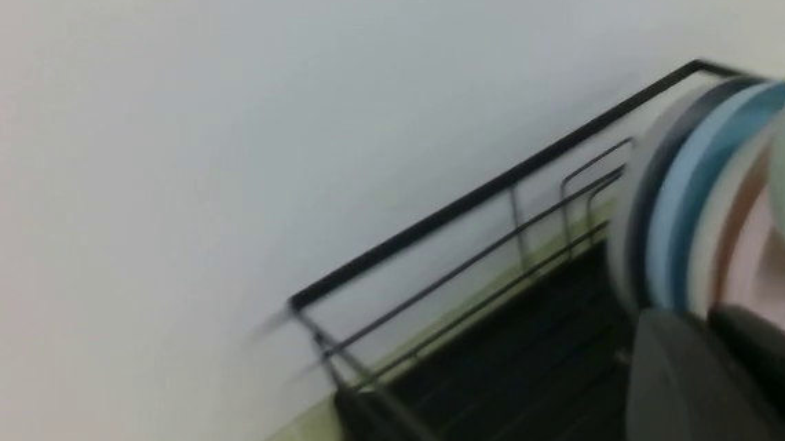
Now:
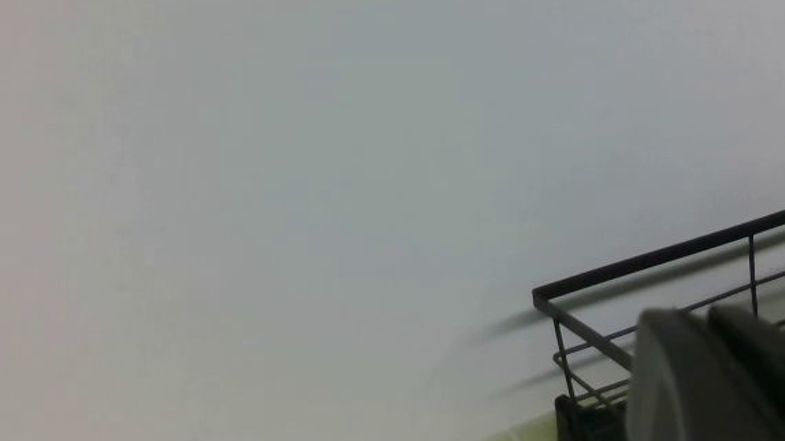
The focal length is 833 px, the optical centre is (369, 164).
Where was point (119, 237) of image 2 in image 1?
out of view
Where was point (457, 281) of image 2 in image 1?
[198, 313]
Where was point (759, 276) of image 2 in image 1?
[523, 215]
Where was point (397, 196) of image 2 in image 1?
[102, 243]
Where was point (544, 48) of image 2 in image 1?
[262, 39]
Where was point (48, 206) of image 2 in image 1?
out of view
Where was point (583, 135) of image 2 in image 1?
[324, 125]
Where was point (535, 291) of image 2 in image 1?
[291, 299]
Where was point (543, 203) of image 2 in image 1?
[288, 206]
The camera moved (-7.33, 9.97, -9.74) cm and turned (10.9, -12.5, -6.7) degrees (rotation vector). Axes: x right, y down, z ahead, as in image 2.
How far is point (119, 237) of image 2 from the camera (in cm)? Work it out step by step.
Match in image 1: out of view, so can't triangulate
Depth by eye ≈ 50.5 cm
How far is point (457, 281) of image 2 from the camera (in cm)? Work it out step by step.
Match in image 1: (198, 313)
Lens distortion: small
Without the rotation = (198, 313) rotated by (-10.9, 12.5, 6.7) degrees = (352, 468)
Parallax in y = 468 − 281 = 187 px
Pixels from centre = 468 − 164 = 304 px
Depth = (focal length × move down − pixels from centre × move ahead) ÷ parallax = (833 × 9.97 − 304 × (-9.74)) ÷ 187 = (8305.01 − (-2960.96)) ÷ 187 = 11265.97 ÷ 187 = 60.2 cm
